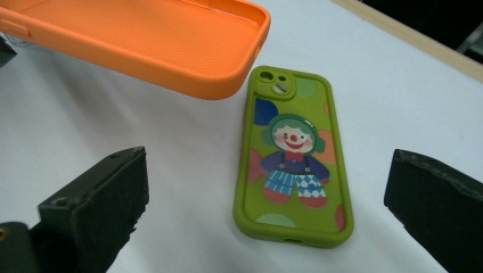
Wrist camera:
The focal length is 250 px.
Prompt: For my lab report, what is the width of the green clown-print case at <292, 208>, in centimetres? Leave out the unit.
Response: 7.3

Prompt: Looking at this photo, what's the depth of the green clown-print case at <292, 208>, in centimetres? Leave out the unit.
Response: 15.4

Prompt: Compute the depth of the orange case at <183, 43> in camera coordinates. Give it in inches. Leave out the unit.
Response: 4.8

